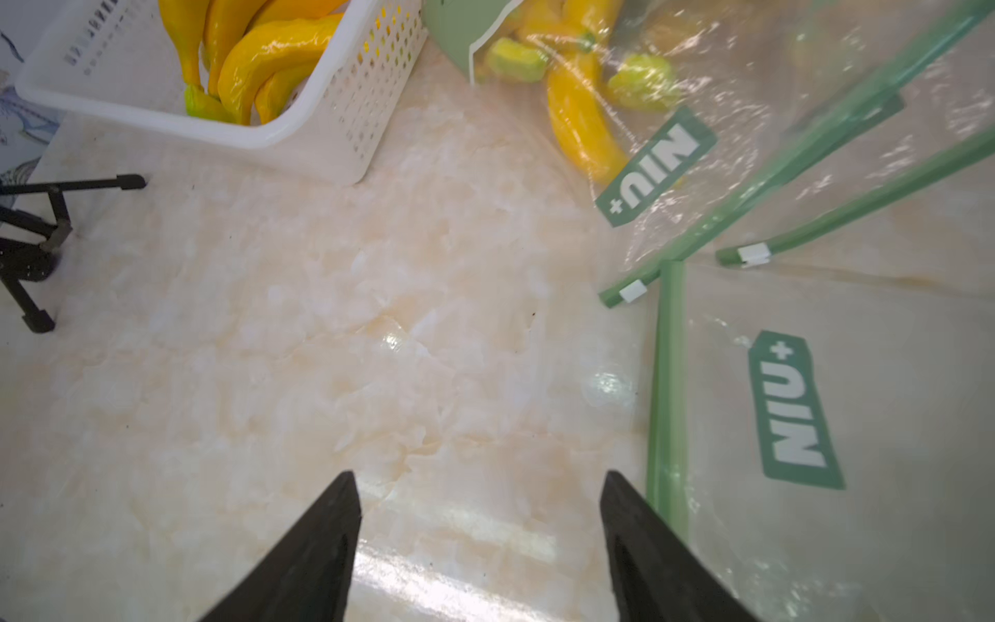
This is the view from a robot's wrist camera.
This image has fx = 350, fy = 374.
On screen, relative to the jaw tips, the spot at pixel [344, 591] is lower.
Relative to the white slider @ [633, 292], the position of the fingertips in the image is lower.
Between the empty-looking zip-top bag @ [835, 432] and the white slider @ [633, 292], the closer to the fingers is the white slider.
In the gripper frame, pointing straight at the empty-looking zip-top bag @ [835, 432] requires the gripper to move down.
